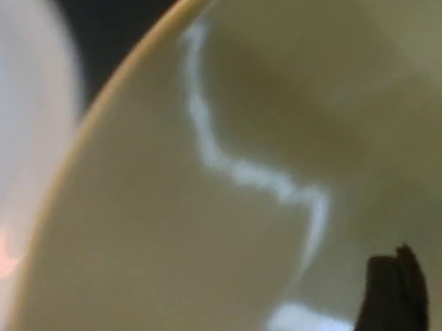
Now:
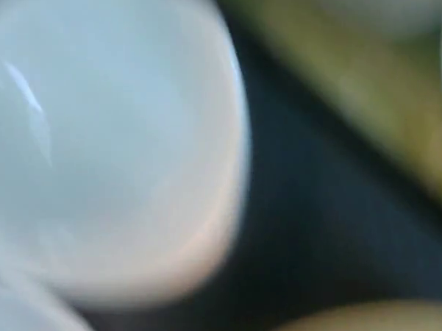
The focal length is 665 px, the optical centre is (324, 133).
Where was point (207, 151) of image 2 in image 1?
out of view
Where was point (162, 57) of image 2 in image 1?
out of view
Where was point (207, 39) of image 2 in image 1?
out of view
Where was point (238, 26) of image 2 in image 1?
out of view
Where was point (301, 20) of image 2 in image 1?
out of view
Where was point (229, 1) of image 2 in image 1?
out of view
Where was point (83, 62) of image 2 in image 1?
out of view
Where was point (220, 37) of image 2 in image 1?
out of view
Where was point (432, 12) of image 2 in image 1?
out of view
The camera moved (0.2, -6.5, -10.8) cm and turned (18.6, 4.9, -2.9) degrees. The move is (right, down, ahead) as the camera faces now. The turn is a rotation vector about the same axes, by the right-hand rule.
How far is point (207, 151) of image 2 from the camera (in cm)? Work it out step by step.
In image 1: out of view, so can't triangulate
Estimated depth ≈ 30.3 cm
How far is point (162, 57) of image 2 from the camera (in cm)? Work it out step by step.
In image 1: out of view, so can't triangulate
Estimated depth ≈ 30.6 cm
